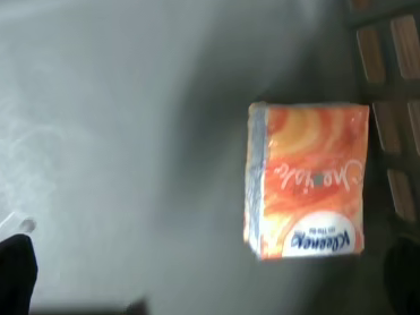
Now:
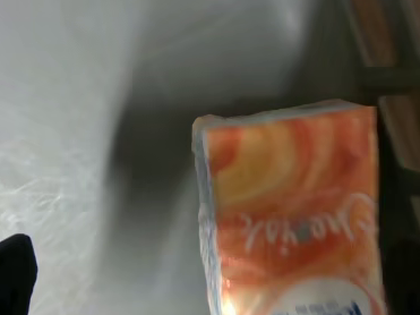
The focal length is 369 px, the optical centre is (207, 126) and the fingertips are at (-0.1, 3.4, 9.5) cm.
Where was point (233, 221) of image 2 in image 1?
[277, 167]
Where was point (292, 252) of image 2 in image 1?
[310, 192]
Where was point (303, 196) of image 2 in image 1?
[322, 157]
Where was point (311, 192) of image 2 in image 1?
[327, 154]
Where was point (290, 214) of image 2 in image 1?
[312, 167]
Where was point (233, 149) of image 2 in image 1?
[283, 120]
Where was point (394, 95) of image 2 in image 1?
[381, 102]
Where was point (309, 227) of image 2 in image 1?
[322, 177]
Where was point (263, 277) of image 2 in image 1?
[291, 206]
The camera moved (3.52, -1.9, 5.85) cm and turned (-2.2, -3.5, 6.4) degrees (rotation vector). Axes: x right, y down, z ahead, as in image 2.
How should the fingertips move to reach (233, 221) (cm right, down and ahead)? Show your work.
In image 1: (277, 167)
Lens distortion: small
Corrected for the turn = (277, 167) rotated by (2.2, 3.5, -6.4) degrees = (304, 144)
Parallax in y = 144 - 221 = -77 px
Pixels from centre = 144 - 126 = 18 px
Depth = (focal length · move down - pixels from centre · move ahead) / parallax = (369 · (-1.9) - 18 · 5.85) / (-77) = (-701.1 - 105.3) / (-77) = -806.4 / (-77) = 10.5 cm
Right of the camera = (x - centre x) · depth / focal length = (233 - 207) · 10.5 / 369 = 0.7 cm
Down from the camera = (y - centre y) · depth / focal length = (221 - 126) · 10.5 / 369 = 2.7 cm
From the fingertips = (right, down, depth) - fingertips = (0.7, 2.7, 10.5) - (-0.1, 3.4, 9.5) = (0.8, -0.7, 1.0) cm
Between the fingers? maybe
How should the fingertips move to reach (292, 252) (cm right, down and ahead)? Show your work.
In image 1: (310, 192)
Lens distortion: small
Corrected for the turn = (310, 192) rotated by (2.2, 3.5, -6.4) degrees = (340, 165)
Parallax in y = 165 - 252 = -87 px
Pixels from centre = 165 - 126 = 39 px
Depth = (focal length · move down - pixels from centre · move ahead) / parallax = (369 · (-1.9) - 39 · 5.85) / (-87) = (-701.1 - 228.15) / (-87) = -929.25 / (-87) = 10.7 cm
Right of the camera = (x - centre x) · depth / focal length = (292 - 207) · 10.7 / 369 = 2.5 cm
Down from the camera = (y - centre y) · depth / focal length = (252 - 126) · 10.7 / 369 = 3.7 cm
From the fingertips = (right, down, depth) - fingertips = (2.5, 3.7, 10.7) - (-0.1, 3.4, 9.5) = (2.6, 0.3, 1.2) cm
Between the fingers? maybe
